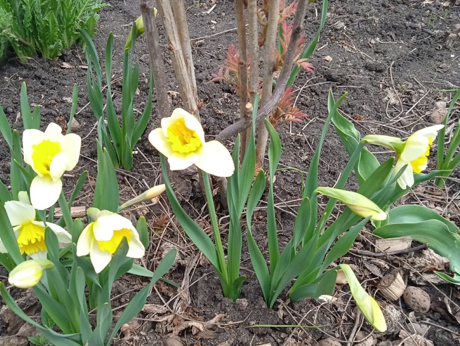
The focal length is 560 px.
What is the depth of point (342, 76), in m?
1.073
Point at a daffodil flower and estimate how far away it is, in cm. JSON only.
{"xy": [190, 145], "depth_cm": 55.1}
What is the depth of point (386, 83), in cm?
107.2
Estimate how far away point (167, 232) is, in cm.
81.1
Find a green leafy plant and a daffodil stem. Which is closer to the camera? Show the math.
Green leafy plant: pixel (109, 121), depth ~ 81.2 cm
Daffodil stem: pixel (215, 228), depth ~ 65.0 cm
Compare the depths: 65.0 < 81.2
Answer: daffodil stem
